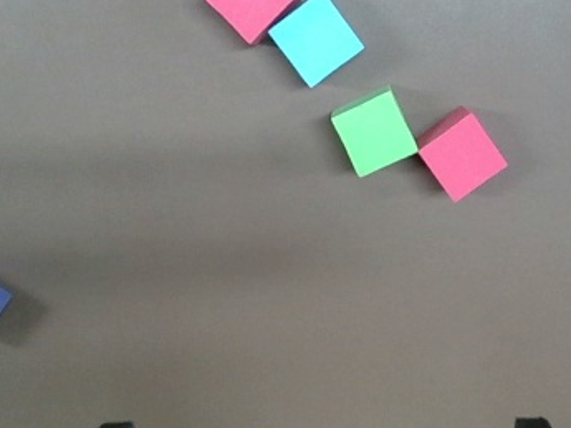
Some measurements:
**Question:** The spot at pixel (202, 308) from the spot at pixel (474, 290), distance? Report lengths in inches. No need to be exact. Spell it out.
**Answer:** Eleven inches.

**Question:** Length of the straight line joining the spot at pixel (144, 346) and the spot at pixel (570, 207)? Report lengths in inches. No need to be exact. Spell it out.
**Answer:** Eighteen inches.

**Question:** camera to the spot at pixel (105, 227) distance pls
Report lengths in inches. No need to be exact. Spell it out.
**Answer:** Twenty-seven inches.

**Question:** Range to the spot at pixel (212, 119)? Report lengths in inches. No need to be exact. Spell it out.
**Answer:** Twenty-five inches.

**Question:** Give the depth of the spot at pixel (474, 290) relative to the camera. Report lengths in inches. No need to be exact. Spell it out.
**Answer:** Twenty-six inches.

**Question:** What is the depth value of the spot at pixel (144, 346)? Report lengths in inches. No need to be exact. Spell it out.
**Answer:** Twenty-eight inches.

**Question:** Estimate depth: the spot at pixel (199, 65). Report lengths in inches. No need to be exact. Spell it out.
**Answer:** Twenty-four inches.

